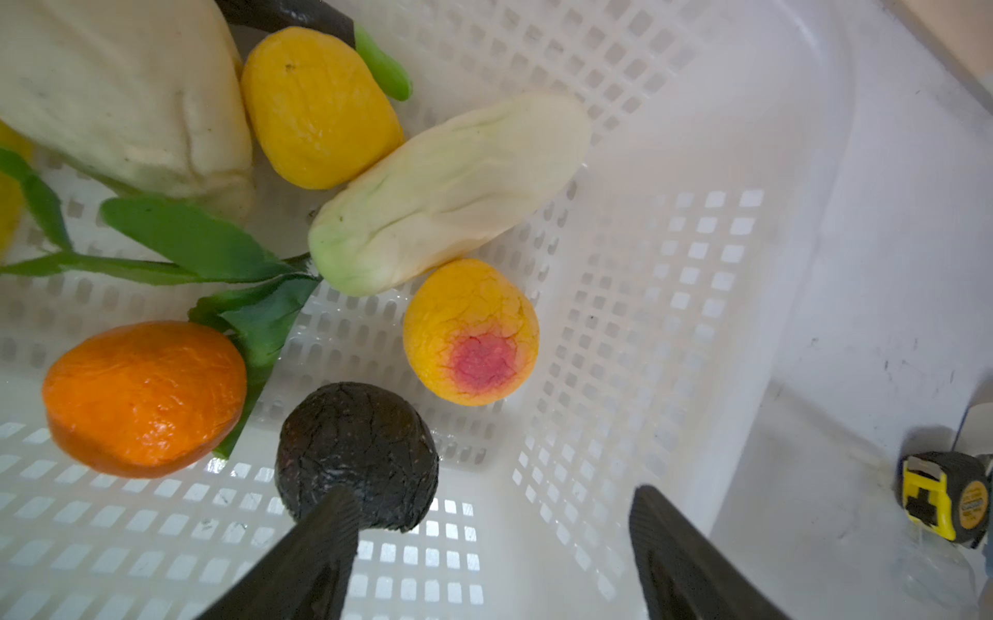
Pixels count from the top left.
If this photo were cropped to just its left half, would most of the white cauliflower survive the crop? Yes
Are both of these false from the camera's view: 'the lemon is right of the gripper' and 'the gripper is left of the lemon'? Yes
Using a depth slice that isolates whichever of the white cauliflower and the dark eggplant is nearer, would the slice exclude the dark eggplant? Yes
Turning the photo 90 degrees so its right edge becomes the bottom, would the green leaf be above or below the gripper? Above
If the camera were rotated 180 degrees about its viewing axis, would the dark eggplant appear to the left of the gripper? No
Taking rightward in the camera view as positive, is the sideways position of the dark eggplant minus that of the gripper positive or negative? Negative
